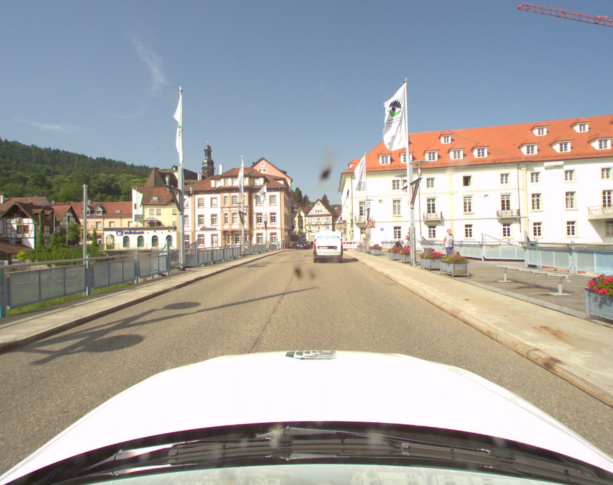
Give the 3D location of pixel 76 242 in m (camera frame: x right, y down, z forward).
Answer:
(-49.05, -0.11, 65.47)

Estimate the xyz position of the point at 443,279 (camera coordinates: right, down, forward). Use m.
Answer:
(4.29, 1.14, 9.66)

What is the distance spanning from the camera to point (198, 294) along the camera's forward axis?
8600 mm

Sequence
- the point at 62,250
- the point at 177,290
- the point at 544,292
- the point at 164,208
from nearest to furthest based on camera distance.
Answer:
the point at 544,292 → the point at 177,290 → the point at 62,250 → the point at 164,208

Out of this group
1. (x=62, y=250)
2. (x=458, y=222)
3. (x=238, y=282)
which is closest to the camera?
(x=238, y=282)

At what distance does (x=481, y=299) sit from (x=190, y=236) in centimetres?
5382

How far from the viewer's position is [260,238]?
53.7 m

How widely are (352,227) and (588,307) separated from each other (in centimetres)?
3796

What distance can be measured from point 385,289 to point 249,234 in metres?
46.2

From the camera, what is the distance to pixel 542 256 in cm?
1164

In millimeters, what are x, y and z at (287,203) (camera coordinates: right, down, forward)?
(-3713, -7343, 57728)

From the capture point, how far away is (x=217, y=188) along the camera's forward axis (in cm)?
5251

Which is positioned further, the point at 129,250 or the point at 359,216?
the point at 129,250

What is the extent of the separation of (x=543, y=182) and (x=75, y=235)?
81.6m

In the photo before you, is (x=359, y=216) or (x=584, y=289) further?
(x=359, y=216)

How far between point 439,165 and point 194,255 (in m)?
35.0

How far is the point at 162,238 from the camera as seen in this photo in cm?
5455

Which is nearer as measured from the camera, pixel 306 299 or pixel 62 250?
pixel 306 299

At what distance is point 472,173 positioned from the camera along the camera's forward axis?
39.6 metres

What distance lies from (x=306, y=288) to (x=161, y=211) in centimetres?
6655

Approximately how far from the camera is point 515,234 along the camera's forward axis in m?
38.6

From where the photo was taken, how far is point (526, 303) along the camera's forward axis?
621 centimetres

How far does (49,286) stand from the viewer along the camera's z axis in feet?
23.6
